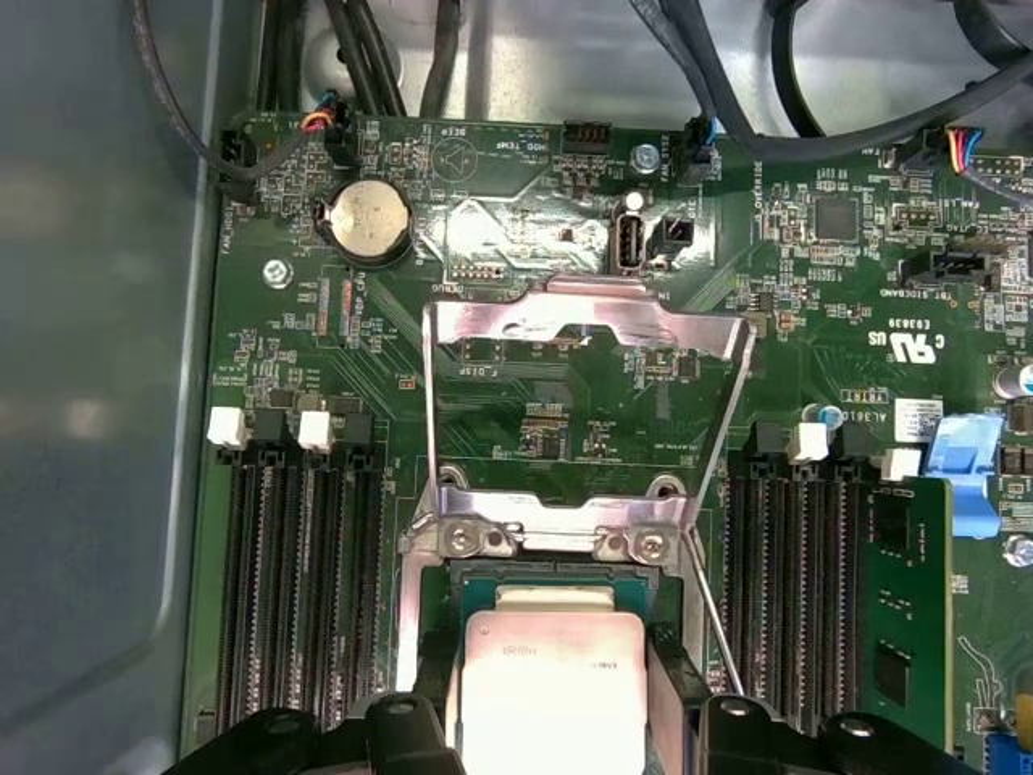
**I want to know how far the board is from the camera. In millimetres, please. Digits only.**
164

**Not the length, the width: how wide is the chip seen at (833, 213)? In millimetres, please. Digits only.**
11

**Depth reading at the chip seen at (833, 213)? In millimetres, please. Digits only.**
169

